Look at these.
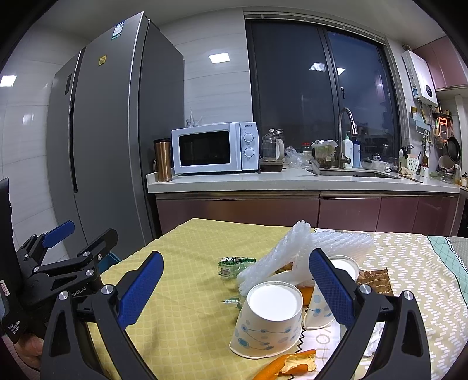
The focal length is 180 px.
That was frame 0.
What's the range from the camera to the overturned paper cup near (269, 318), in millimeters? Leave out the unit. 123
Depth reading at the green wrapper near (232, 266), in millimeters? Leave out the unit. 239
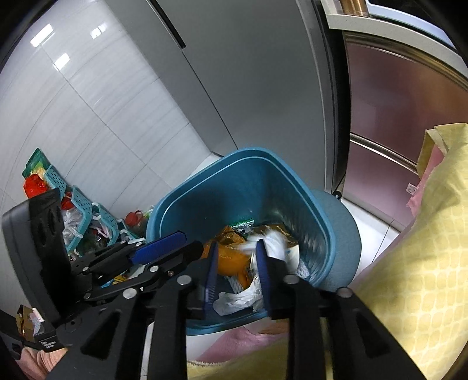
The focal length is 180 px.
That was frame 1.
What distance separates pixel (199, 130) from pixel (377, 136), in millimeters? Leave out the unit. 1002
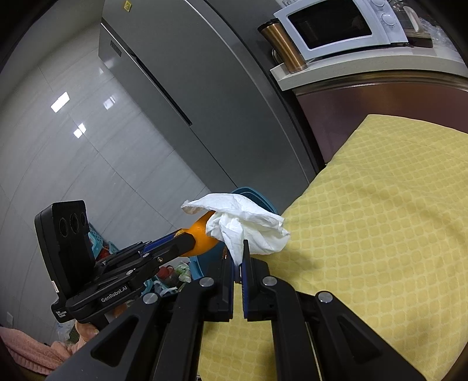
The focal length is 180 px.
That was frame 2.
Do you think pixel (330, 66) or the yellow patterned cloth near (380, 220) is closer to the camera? yellow patterned cloth near (380, 220)
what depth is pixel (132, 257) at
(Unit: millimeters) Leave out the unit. 180
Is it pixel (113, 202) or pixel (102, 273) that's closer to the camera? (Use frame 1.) pixel (102, 273)
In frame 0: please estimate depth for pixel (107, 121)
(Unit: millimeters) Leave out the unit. 603
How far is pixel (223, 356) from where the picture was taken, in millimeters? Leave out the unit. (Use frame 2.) 130
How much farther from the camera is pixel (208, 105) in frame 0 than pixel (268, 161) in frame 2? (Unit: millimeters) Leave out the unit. 417
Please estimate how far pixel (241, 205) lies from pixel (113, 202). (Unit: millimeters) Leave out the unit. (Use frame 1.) 1045
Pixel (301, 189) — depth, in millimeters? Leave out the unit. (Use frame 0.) 687
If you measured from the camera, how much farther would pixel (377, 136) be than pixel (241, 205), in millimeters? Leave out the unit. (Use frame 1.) 57
